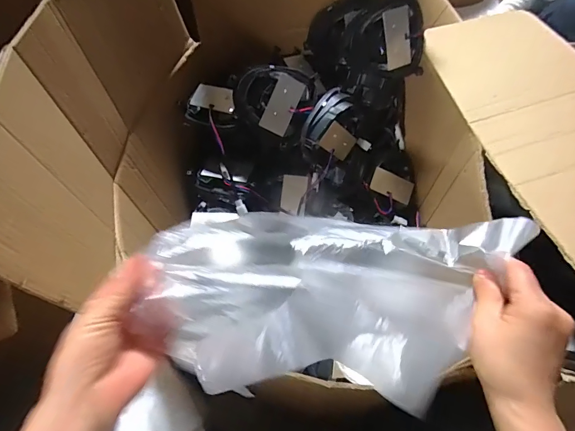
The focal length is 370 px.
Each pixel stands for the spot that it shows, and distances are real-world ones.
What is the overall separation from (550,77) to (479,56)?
119 millimetres

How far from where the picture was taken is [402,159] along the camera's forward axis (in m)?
0.85

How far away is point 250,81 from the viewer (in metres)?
0.64

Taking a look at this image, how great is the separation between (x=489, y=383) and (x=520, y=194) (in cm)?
30.0

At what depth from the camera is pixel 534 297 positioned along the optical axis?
0.29 m

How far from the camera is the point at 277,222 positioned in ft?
1.27

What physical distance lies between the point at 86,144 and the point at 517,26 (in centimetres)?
75.9

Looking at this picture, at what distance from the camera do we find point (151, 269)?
1.014ft

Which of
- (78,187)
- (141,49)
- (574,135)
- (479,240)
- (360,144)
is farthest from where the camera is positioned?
(360,144)

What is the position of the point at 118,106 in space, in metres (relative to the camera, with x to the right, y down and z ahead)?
(-0.259, -0.168, 0.562)

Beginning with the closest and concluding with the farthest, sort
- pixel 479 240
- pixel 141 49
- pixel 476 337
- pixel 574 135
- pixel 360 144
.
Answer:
pixel 476 337 → pixel 479 240 → pixel 574 135 → pixel 141 49 → pixel 360 144

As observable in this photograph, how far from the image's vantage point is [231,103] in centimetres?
69.5

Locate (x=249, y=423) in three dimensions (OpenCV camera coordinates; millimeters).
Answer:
(-62, 336, 590)

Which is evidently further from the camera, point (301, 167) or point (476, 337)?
point (301, 167)

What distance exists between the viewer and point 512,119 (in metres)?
0.56

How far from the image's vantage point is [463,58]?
0.65 metres

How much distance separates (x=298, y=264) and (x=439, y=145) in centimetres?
46.5

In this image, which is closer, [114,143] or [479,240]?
[479,240]

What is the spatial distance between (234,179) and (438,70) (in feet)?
1.37

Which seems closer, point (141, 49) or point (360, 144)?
point (141, 49)

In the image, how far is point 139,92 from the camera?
1.992 feet

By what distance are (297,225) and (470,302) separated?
0.582ft

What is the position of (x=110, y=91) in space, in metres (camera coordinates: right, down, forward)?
(-0.262, -0.183, 0.541)
